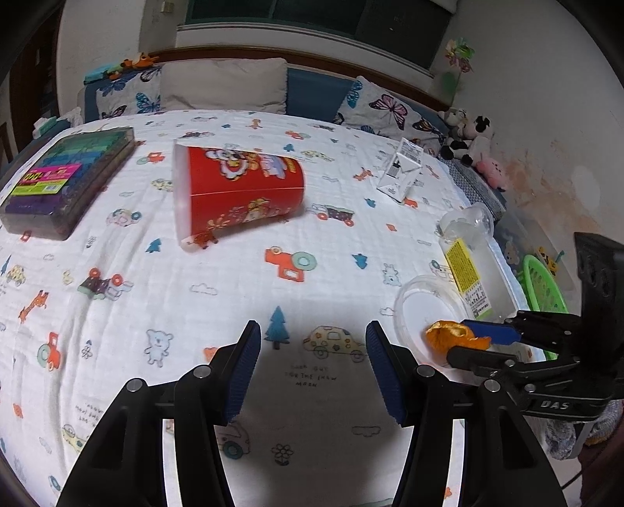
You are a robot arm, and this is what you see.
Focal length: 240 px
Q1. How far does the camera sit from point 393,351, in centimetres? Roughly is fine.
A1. about 9 cm

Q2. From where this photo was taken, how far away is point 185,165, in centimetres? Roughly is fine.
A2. about 14 cm

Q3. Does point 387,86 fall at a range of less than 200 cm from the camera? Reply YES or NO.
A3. YES

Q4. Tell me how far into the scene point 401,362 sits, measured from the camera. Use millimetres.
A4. about 83 mm

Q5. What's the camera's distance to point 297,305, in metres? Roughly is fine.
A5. about 0.18 m

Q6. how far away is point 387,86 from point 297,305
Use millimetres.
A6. about 1574 mm

